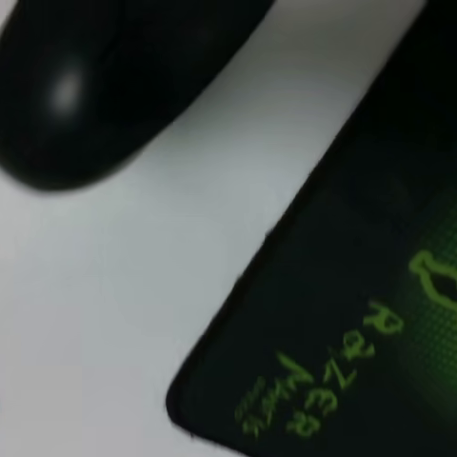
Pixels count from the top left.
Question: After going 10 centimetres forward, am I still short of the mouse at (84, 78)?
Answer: No.

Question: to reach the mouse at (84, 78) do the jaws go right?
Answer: No.

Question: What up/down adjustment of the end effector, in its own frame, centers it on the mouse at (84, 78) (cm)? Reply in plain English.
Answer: Estimate: 5.3 centimetres up.

